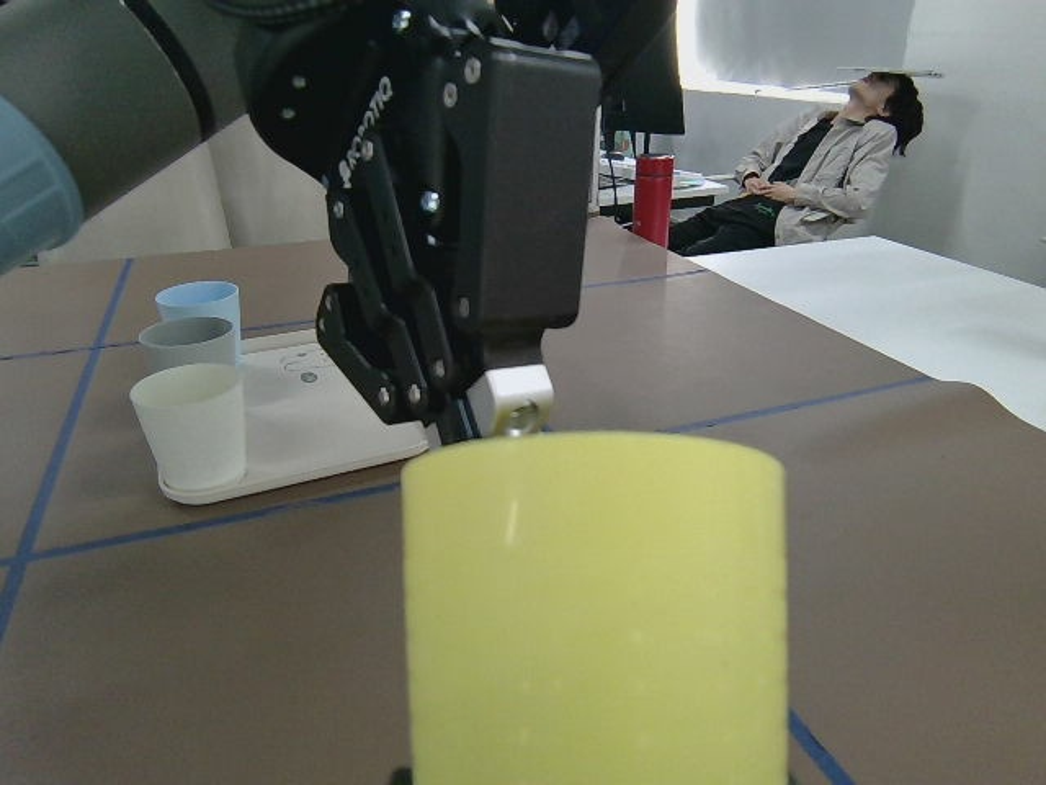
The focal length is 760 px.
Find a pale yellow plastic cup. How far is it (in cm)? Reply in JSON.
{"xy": [597, 573], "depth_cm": 9.5}
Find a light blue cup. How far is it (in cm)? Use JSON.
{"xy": [198, 298], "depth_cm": 75.4}
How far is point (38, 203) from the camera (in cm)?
23.7
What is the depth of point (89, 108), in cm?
23.5
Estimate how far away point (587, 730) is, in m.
0.094
